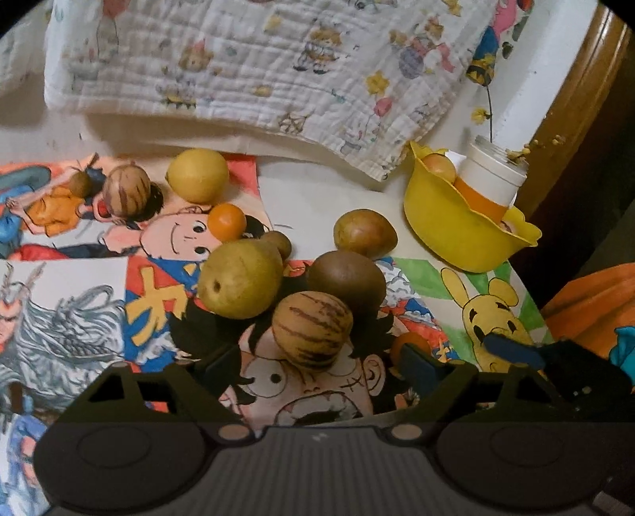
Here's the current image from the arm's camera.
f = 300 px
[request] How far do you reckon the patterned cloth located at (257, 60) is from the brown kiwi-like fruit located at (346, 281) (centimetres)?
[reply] about 22.6 cm
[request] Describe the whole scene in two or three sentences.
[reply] Several fruits in yellow, orange and brown, some with dark stripes, are spread over a surface printed with bright cartoon characters. A yellow bowl holding a white-and-orange container sits to the right, and a white cloth with small printed figures hangs at the top. The dark jaws of a gripper fill the bottom of the view.
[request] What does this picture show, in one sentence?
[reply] A dark gripper reaches toward an assortment of round and oval fruits lying on a surface covered with colourful cartoon artwork.
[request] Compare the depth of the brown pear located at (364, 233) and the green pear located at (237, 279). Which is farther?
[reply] the brown pear
